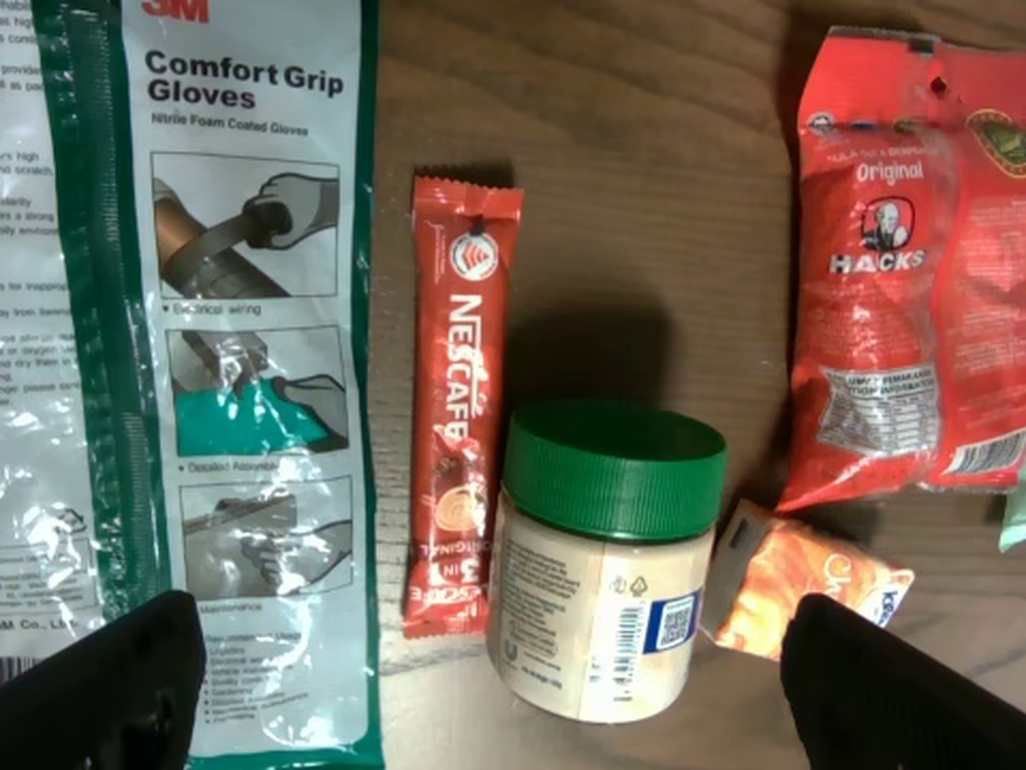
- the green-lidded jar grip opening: 6.0 centimeters.
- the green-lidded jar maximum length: 9.7 centimeters.
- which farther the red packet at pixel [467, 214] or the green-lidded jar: The red packet.
